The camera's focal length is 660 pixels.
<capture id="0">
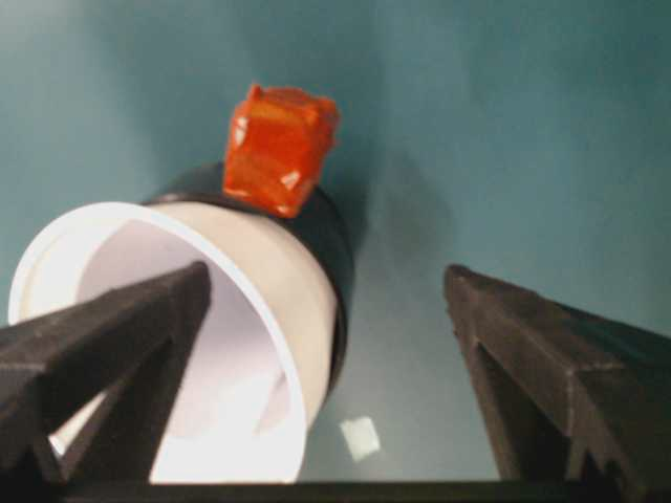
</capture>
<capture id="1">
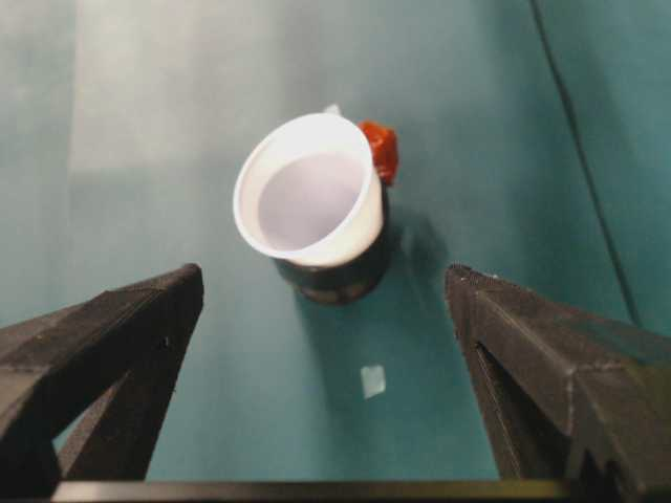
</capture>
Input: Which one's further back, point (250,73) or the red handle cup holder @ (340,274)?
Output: Point (250,73).
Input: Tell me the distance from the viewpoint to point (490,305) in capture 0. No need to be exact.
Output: 10 centimeters.
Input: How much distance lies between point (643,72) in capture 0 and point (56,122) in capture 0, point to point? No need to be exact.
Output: 19 centimeters.
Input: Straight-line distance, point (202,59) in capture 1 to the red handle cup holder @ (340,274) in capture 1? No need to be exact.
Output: 22 centimeters.
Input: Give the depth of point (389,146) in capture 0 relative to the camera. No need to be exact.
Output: 21 centimeters.
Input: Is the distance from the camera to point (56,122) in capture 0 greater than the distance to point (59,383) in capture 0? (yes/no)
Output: Yes.
